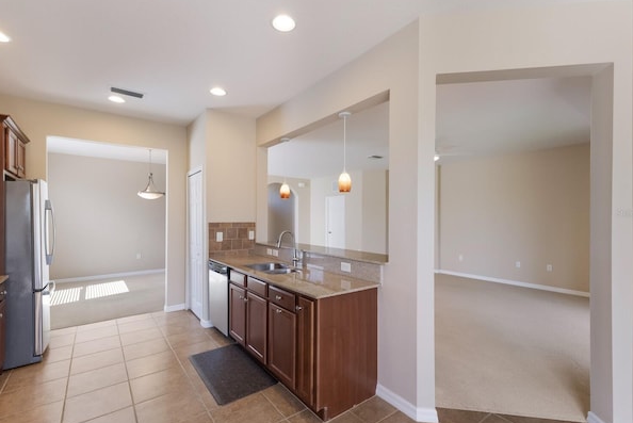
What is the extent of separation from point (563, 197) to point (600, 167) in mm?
4272

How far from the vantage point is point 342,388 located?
2.10m

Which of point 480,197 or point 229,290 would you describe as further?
point 480,197

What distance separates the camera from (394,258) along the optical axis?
2197mm

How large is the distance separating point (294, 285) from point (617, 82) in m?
2.56

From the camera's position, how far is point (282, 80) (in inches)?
119

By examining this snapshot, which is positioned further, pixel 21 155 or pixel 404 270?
pixel 21 155

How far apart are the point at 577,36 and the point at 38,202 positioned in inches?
181

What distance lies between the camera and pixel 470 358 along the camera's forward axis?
2.91m

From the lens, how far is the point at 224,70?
2819mm

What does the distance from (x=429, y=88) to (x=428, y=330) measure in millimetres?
1715

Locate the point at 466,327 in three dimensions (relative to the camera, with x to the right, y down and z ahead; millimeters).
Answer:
(1920, 1492, 3708)

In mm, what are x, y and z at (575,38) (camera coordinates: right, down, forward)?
(1703, -1132, 1911)

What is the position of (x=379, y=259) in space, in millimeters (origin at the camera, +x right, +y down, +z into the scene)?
(531, 403, 2424)

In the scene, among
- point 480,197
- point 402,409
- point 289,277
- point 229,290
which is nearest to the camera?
point 402,409

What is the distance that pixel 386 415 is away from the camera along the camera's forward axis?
2.08 m

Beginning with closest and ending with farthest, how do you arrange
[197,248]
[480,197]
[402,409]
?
[402,409] < [197,248] < [480,197]

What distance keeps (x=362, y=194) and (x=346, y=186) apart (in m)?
4.74

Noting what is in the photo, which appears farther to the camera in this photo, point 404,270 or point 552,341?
point 552,341

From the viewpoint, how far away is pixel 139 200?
6942mm

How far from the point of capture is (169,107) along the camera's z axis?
12.3 ft

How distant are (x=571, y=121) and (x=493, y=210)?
2556 mm

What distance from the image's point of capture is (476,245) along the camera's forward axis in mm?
6592
